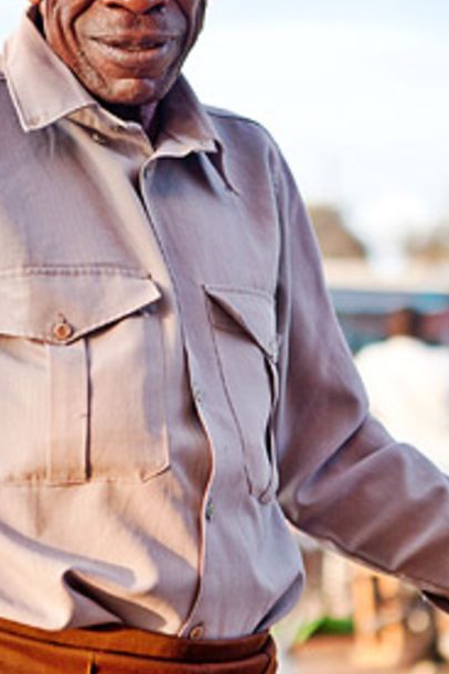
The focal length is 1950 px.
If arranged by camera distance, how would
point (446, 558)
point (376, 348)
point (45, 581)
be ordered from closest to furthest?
point (45, 581), point (446, 558), point (376, 348)

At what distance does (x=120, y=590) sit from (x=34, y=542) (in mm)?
103

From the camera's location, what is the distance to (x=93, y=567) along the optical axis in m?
2.04

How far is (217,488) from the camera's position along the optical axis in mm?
2103

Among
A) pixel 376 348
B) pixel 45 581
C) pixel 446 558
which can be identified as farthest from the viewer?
pixel 376 348

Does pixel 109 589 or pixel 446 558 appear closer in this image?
pixel 109 589

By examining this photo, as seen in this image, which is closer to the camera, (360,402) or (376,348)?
(360,402)

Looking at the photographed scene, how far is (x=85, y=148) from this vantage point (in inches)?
85.0

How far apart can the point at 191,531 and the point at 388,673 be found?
30.2 ft

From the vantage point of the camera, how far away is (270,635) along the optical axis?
7.62 feet

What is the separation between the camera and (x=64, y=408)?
204cm

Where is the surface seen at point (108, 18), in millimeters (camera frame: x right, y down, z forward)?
(-127, -350, 2154)

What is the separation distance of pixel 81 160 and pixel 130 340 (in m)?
0.22

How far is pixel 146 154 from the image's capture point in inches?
86.1

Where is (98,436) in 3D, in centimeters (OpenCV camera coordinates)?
(-13, 10, 204)

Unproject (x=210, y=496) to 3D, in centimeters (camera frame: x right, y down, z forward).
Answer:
(-2, 17, 209)

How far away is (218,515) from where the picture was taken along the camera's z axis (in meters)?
2.10

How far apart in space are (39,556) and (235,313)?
0.37 metres

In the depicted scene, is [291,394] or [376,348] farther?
[376,348]

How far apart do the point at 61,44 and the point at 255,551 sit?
1.99ft

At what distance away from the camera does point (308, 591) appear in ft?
42.5

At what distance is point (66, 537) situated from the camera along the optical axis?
6.70ft

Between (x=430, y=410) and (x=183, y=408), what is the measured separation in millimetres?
8249
